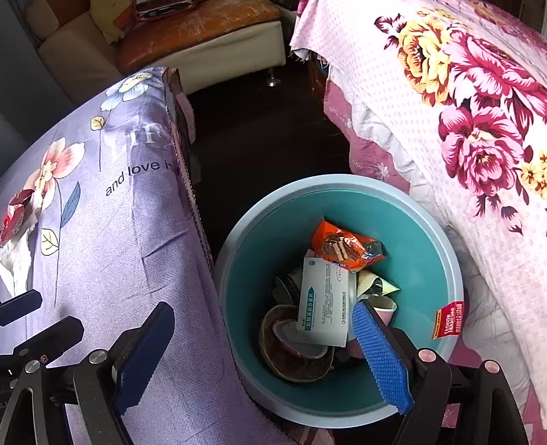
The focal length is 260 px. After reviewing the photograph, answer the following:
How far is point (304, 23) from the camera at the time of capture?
0.422 meters

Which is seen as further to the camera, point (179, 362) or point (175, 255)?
point (175, 255)

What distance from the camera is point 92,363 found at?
0.190 ft

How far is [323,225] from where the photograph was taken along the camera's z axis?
0.987 ft

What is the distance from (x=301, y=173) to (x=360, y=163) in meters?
0.337

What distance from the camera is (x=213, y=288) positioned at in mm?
192

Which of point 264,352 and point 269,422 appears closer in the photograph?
point 269,422

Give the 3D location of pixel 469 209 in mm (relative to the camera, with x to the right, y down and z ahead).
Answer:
(246, -20, 251)

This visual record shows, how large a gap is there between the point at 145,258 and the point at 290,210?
153mm

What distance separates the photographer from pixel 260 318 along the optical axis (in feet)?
0.961

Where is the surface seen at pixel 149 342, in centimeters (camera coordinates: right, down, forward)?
(-4.7, 4.5, 8.1)

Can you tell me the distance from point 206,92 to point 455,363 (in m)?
1.333

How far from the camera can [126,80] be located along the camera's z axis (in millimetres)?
345

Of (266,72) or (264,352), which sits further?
(266,72)

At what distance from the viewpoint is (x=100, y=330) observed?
0.510 feet

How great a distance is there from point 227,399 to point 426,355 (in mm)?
131

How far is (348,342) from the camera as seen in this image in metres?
0.325

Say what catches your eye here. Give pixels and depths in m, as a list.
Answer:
- orange wrapper [345,246]: 0.304 m
- teal bin [440,243]: 0.205 m
